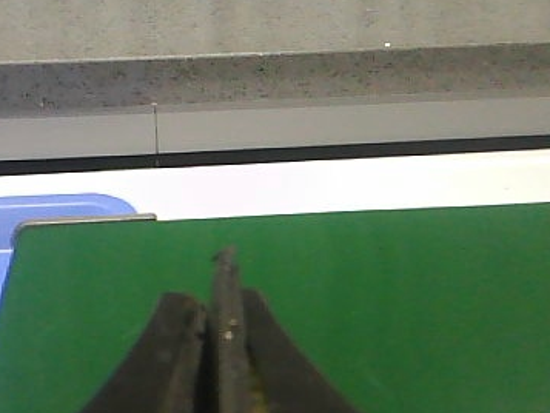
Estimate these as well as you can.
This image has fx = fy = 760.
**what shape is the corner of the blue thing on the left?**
its visible top corner is rounded.

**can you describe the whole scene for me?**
a dark gripper reaches up from the bottom over a flat green surface, with part of something blue at the left edge. behind the green area there's a white strip, a thin black band and a pale panel with a vertical seam. speckled grey and beige surfaces run across the top.

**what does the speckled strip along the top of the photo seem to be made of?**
it looks like speckled stone, maybe granite or terrazzo.

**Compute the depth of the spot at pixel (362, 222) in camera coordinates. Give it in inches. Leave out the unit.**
16.5

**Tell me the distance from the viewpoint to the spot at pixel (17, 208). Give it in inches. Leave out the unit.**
18.7

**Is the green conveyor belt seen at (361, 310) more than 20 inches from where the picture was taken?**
No.

